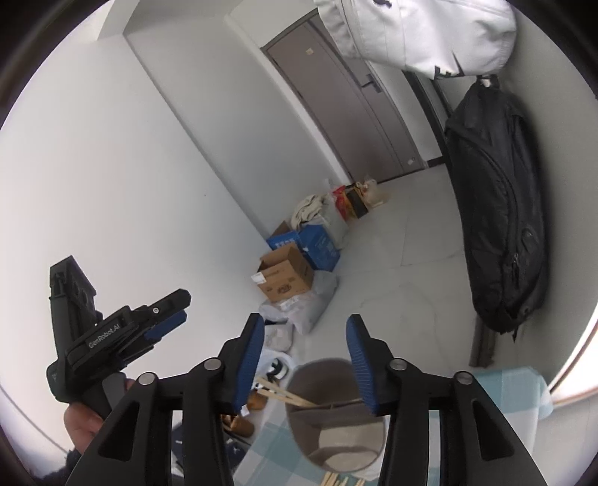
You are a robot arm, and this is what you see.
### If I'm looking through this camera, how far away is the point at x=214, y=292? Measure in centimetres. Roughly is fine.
112 centimetres

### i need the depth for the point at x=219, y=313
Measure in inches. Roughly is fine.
44 inches

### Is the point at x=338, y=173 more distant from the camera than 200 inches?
No

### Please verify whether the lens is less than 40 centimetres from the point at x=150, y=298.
No

